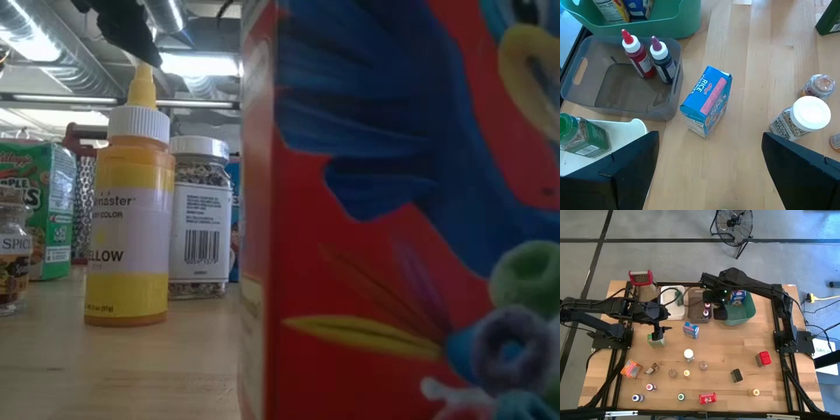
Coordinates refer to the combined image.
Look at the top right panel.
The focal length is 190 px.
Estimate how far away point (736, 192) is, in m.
0.309
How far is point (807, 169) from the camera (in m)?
0.069
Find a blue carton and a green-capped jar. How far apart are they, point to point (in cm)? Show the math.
Blue carton: at (706, 100), depth ≈ 23.7 cm
Green-capped jar: at (577, 133), depth ≈ 27.3 cm
Offset in the image plane ≈ 19.0 cm
Depth offset = 27.3 - 23.7 = 3.6 cm
Straight-line distance = sqrt(offset in the image plane^2 + depth offset^2) = sqrt(19.0^2 + 3.6^2) = 19.3 cm
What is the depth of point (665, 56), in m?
0.317
